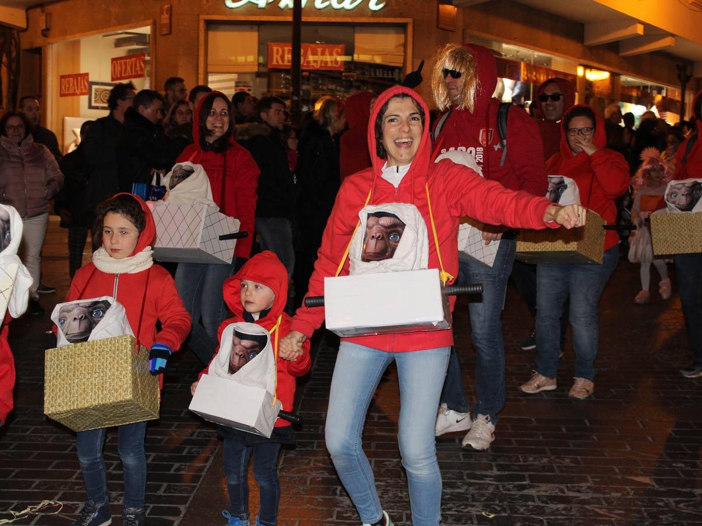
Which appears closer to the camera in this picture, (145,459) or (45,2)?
(145,459)

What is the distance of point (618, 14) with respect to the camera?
2629cm

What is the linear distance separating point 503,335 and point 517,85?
505 inches

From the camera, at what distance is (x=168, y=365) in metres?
4.74

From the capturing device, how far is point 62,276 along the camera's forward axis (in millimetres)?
13190

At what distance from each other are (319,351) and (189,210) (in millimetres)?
2746

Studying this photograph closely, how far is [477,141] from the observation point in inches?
219

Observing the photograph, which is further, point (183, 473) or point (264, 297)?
point (183, 473)

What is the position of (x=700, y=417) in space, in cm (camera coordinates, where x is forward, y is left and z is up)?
(658, -256, -113)

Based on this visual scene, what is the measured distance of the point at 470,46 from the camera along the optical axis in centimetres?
553

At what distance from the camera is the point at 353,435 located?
383cm

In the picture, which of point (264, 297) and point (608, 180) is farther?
point (608, 180)

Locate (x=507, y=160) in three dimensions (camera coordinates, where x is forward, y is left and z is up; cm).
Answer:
(555, -97, 64)

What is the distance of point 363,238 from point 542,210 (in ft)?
2.38

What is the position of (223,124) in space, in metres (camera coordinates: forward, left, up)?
(6.98, 1.00, 1.08)

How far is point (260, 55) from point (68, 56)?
7.15 m

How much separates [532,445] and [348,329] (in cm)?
277

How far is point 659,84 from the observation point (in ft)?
109

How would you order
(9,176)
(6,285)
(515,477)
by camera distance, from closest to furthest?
1. (6,285)
2. (515,477)
3. (9,176)

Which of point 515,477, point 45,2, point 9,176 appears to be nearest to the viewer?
point 515,477

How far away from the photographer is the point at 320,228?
932 centimetres

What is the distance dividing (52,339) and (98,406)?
3.93 meters

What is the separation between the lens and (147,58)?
2243cm
